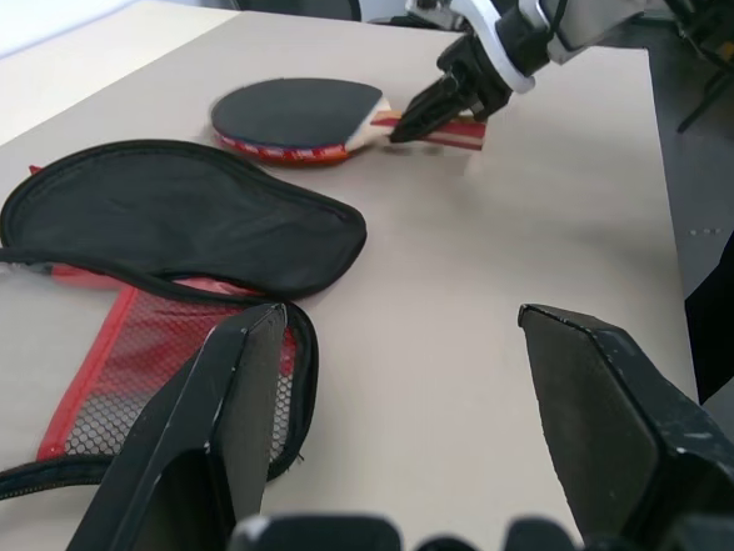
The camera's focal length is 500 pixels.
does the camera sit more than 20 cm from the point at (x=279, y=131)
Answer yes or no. Yes
